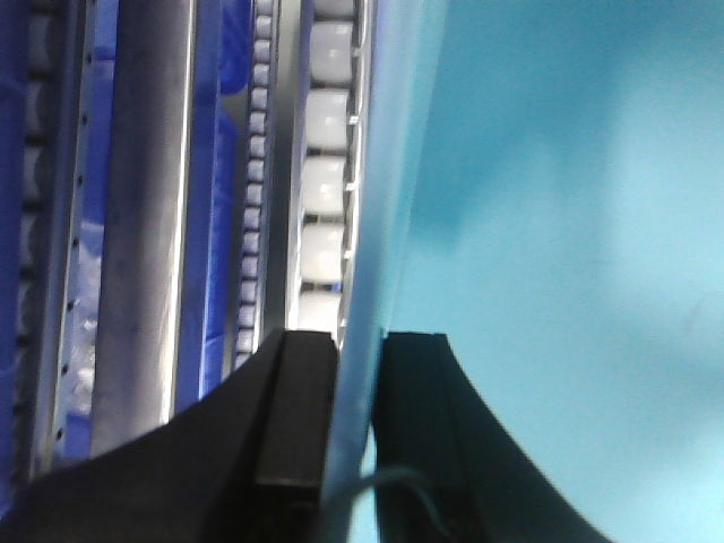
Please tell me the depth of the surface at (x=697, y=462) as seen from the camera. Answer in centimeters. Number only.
20.7
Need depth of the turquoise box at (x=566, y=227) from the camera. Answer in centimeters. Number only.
20.7
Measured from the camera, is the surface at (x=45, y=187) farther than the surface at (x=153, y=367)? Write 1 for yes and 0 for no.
1
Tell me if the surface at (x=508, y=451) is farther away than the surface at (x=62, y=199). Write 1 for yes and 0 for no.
0
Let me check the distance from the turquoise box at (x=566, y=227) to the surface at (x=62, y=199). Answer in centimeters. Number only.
26.7
